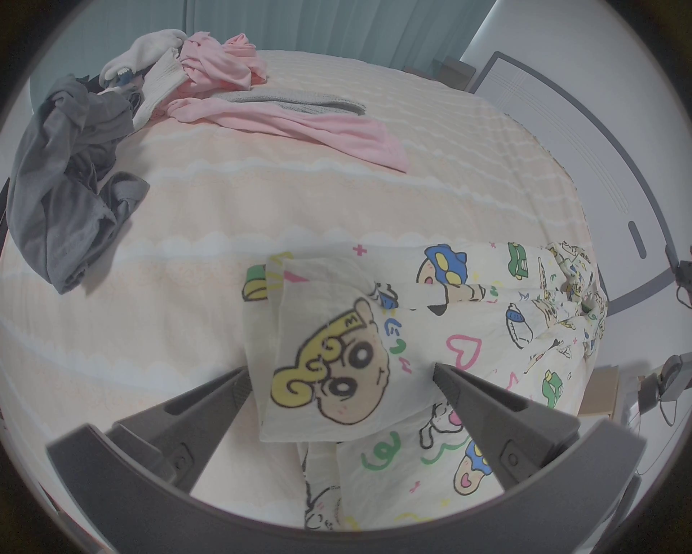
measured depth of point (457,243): 14 centimetres
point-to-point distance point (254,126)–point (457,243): 22 centimetres
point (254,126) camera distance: 15 centimetres
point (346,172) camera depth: 15 centimetres
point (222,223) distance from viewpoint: 11 centimetres
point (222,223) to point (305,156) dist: 9 centimetres
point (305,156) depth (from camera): 15 centimetres
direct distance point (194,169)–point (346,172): 13 centimetres
